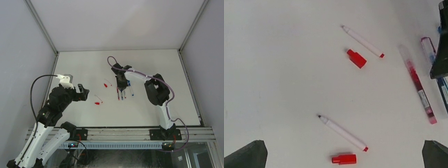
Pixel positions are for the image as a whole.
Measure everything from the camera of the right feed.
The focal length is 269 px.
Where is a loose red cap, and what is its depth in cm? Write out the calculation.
Location: (343, 159)
Edge pixels: (331, 159), (356, 158)
Size in the image = √((356 − 331)² + (159 − 158)²) = 25 px
Physical size ≈ 3.6 cm
Depth = focal length × physical size / size in the image = 269 × 3.6 / 25 = 38.7 cm
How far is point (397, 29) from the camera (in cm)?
47.2
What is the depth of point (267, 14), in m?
0.420
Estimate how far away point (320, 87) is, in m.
0.407
